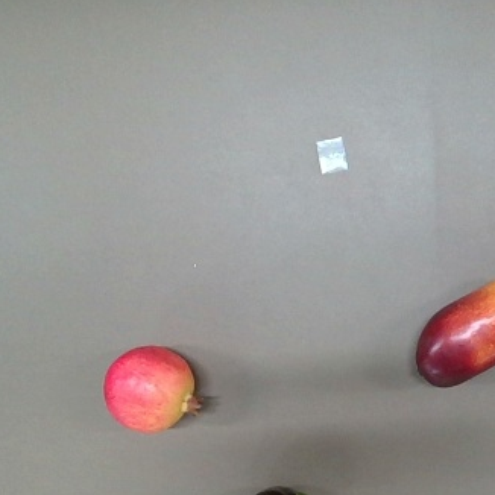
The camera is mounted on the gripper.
Operator: Point to the oblong red-yellow fruit.
Robot: (476,330)
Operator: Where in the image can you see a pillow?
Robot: No pillow in view.
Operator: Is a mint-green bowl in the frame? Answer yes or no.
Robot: No.
Operator: Looking at the picture, what's the actual width of the round red fruit? No need to be exact. Spell it out.
Robot: Eighty millimetres.
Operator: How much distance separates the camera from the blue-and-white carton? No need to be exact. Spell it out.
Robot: Not in frame.
